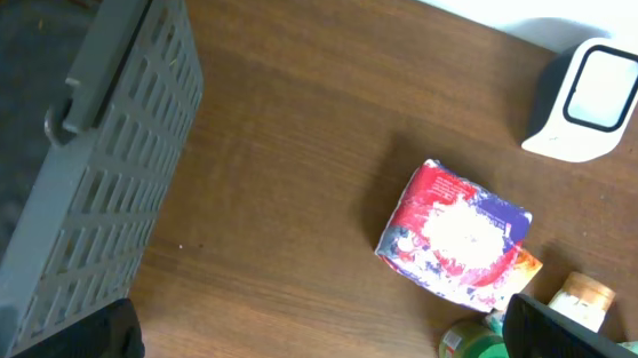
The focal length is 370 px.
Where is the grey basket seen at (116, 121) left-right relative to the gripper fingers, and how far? It's 12.1 cm to the left.
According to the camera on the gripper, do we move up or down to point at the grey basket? Shift up.
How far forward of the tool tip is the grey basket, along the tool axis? Close to 13.7 cm.
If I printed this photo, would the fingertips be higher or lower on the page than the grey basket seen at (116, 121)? The fingertips are lower in the photo.
